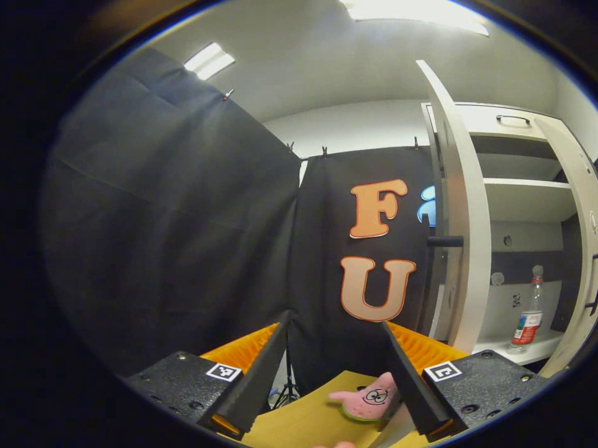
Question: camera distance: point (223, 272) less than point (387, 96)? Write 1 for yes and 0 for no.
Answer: 1

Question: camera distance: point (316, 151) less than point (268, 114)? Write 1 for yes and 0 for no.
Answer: 1

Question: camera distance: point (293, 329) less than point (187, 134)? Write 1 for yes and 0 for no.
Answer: 0

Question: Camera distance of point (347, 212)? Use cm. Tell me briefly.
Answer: 92.2 cm.

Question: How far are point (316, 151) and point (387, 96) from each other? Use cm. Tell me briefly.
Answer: About 116.8 cm, straight-line.

